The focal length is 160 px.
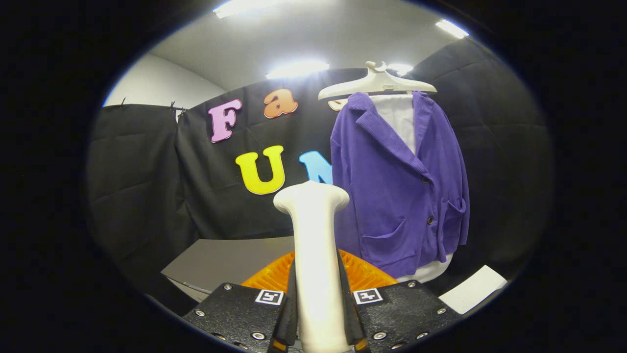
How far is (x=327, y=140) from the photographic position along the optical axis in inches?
37.35

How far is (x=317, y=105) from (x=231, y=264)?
3.438 ft

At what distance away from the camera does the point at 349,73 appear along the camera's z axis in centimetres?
93.8

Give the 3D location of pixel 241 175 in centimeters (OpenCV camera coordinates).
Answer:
(-47.8, -5.6, 92.9)

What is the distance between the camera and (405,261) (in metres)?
0.34

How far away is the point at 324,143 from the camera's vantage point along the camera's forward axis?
37.45 inches

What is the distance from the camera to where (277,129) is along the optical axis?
0.95m

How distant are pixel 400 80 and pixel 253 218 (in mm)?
1090

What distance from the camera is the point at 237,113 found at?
0.89m

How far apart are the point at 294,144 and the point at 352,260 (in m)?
0.93

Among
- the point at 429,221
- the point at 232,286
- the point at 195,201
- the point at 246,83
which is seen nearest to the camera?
the point at 232,286

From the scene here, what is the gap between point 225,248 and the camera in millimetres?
418

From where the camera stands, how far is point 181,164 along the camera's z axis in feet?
2.58

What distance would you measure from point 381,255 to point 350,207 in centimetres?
18.0

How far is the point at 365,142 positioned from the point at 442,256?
42.5 centimetres

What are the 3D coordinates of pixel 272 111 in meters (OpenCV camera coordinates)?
(-0.299, -0.536, 0.924)

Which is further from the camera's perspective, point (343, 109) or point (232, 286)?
point (343, 109)

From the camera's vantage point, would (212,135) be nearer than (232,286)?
No

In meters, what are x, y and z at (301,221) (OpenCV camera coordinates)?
(-0.014, 0.040, 0.142)

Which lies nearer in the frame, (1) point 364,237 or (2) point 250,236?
(1) point 364,237

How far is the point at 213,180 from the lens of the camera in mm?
871

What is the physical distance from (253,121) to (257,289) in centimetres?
107.2

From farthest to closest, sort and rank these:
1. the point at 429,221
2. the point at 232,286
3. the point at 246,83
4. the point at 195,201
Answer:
the point at 246,83 > the point at 195,201 > the point at 429,221 > the point at 232,286
